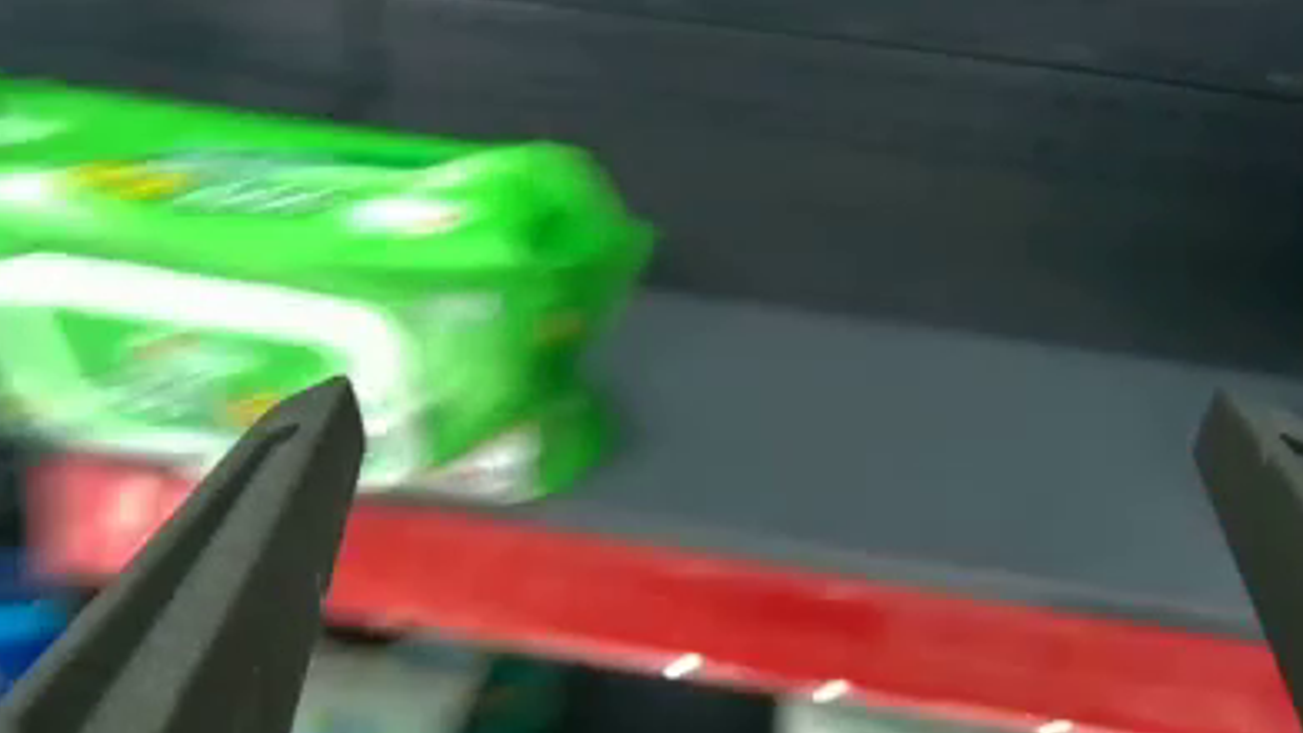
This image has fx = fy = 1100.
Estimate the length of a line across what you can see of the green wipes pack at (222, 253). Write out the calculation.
True size ≈ 10.9 cm
Opposite edges: (196, 469), (240, 112)
Size in pixels = √((240 − 196)² + (469 − 112)²) = 360 px
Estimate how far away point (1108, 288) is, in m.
0.469
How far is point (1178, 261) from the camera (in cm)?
49.0
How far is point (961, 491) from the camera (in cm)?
36.3
